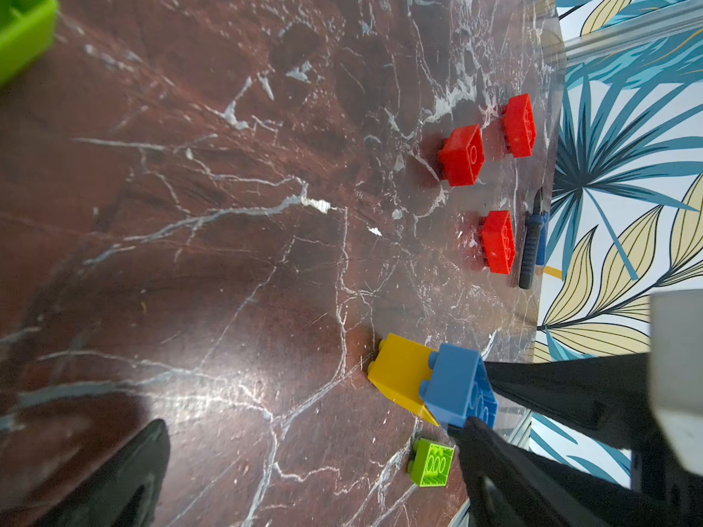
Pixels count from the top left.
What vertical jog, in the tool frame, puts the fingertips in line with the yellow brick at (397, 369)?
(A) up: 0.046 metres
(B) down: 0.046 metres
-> B
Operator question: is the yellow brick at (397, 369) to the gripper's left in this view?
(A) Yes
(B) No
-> B
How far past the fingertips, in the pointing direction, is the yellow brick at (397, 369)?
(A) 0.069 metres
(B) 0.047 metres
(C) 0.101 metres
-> A
